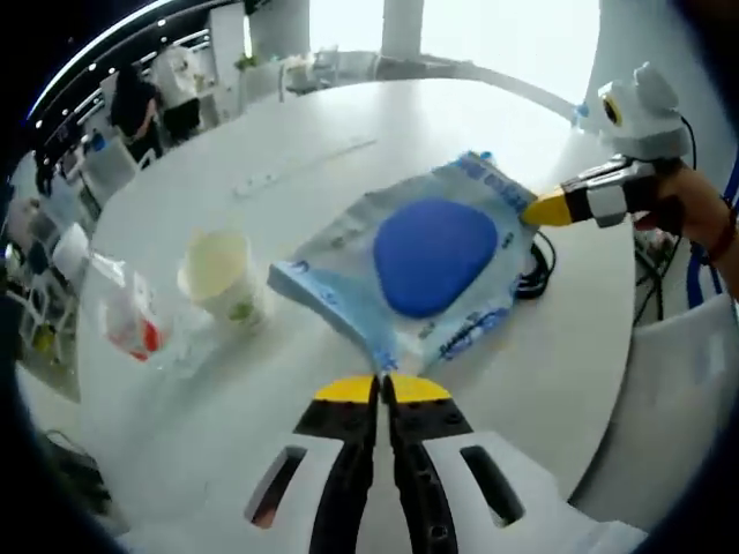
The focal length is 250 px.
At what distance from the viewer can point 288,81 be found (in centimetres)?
208.8

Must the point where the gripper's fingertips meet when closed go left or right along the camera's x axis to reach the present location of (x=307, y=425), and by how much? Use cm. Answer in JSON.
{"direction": "left", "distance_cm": 2.1}

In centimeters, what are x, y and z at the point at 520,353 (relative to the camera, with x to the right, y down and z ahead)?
(13.3, 7.9, 19.5)

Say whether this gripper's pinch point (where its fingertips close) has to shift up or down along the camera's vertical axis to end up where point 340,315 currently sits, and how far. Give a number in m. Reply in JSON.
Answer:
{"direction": "up", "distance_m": 0.027}

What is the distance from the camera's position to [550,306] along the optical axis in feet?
0.739

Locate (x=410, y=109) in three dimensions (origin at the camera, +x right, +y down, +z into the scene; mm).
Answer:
(93, -481, 612)

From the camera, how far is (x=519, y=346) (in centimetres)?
19.9

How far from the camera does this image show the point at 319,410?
7.6 centimetres

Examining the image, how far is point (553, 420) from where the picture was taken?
0.492ft

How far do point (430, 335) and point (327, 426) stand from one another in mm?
88

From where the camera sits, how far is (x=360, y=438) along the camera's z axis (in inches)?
2.50

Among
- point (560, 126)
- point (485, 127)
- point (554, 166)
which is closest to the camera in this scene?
point (554, 166)

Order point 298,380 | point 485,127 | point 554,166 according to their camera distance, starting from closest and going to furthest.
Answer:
point 298,380 → point 554,166 → point 485,127

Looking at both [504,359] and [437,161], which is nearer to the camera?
[504,359]

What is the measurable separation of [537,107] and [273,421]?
1.801m

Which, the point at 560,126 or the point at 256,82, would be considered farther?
the point at 256,82

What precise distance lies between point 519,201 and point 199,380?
33.5 cm

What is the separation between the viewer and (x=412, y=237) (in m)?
0.164

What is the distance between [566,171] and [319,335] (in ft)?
2.177

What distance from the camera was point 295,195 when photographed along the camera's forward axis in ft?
1.078

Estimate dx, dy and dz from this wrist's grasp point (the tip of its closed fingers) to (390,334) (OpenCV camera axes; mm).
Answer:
(9, -15, 9)

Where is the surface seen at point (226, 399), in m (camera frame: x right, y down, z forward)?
(-0.134, 0.114, 0.163)

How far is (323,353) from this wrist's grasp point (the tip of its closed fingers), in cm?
8.8

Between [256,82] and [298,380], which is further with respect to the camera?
[256,82]

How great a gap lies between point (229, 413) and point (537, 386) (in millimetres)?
277

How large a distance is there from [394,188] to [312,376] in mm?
165

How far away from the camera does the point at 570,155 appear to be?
0.550m
